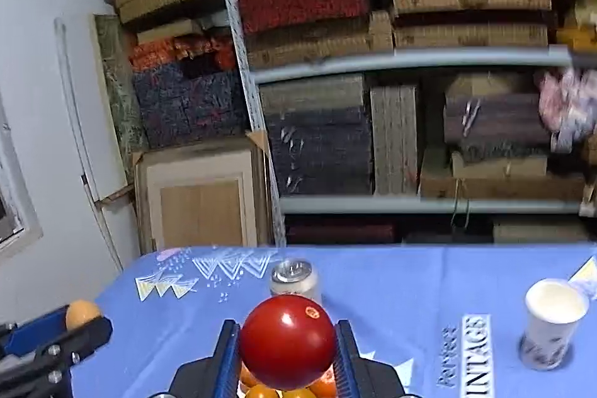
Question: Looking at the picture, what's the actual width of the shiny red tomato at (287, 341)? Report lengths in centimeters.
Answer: ~2.9 centimeters.

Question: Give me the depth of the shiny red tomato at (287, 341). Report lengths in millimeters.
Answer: ~110 millimeters.

